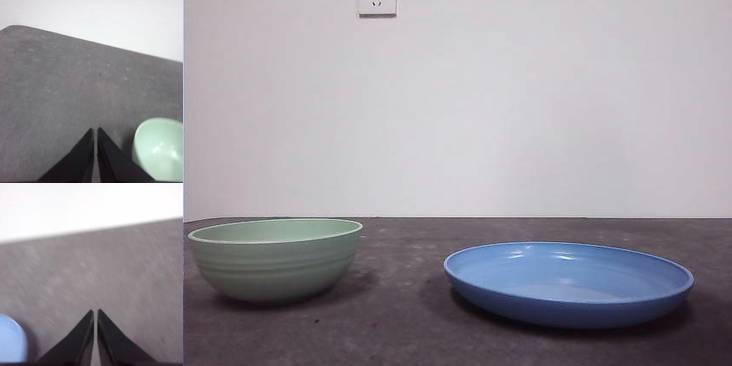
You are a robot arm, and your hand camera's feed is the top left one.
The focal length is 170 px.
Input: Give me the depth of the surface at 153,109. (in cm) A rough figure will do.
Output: 40
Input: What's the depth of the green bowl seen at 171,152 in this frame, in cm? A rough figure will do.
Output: 29
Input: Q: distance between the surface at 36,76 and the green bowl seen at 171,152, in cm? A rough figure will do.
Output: 32
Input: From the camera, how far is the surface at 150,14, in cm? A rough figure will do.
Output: 66
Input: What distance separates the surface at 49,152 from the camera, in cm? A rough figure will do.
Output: 25
